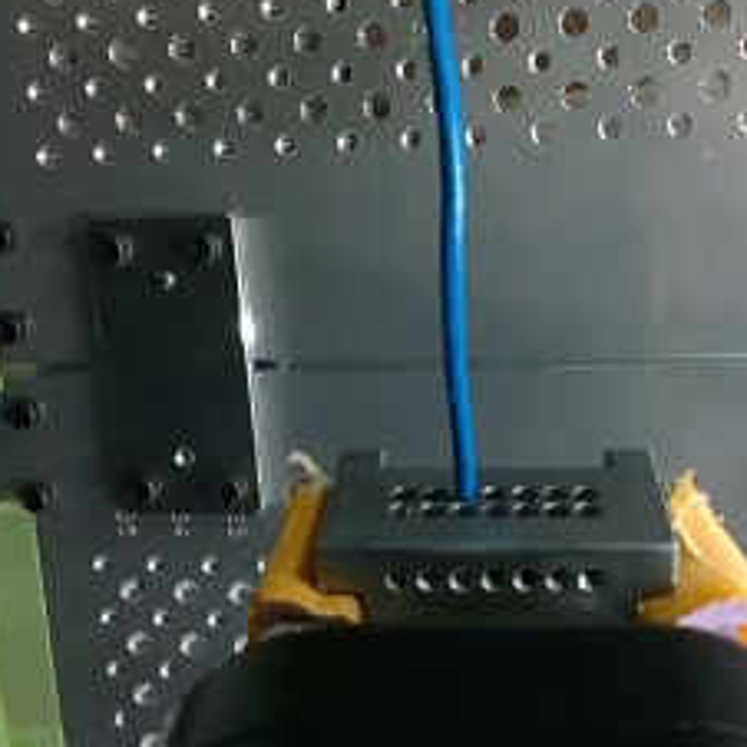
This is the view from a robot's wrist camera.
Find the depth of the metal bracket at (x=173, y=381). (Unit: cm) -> 32.8 cm
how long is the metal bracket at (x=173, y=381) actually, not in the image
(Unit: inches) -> 3.8 in
